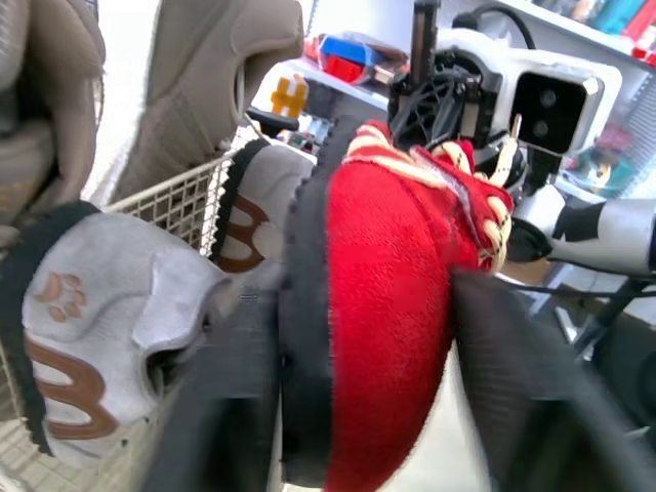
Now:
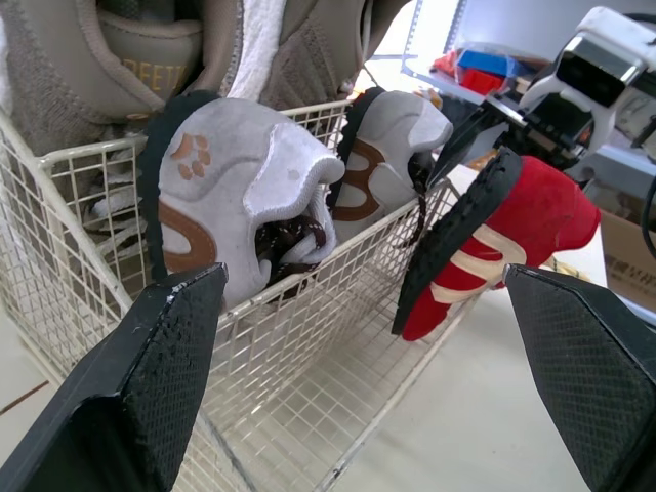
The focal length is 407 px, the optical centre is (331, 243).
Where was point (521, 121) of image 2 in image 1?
hidden
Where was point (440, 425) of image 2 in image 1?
hidden
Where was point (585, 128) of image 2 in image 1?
hidden
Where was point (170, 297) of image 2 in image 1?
on the gripper
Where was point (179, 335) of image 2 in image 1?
on the gripper
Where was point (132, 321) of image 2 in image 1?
on the gripper
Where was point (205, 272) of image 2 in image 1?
on the gripper
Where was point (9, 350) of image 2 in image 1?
out of view
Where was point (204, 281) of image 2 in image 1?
on the gripper
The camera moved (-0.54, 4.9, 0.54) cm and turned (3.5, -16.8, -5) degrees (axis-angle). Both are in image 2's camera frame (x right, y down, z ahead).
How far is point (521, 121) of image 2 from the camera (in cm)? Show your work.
In image 1: hidden, so can't triangulate
Depth by eye ≈ 28.2 cm
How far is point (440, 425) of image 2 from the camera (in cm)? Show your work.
In image 1: hidden, so can't triangulate
Depth by eye ≈ 31.2 cm
